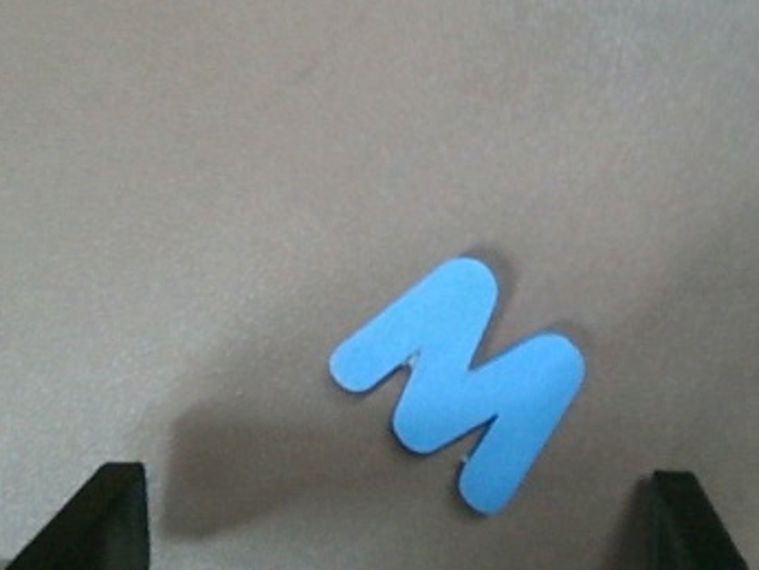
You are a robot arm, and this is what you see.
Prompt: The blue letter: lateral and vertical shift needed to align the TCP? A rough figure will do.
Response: 1 cm to the right, then 4 cm up

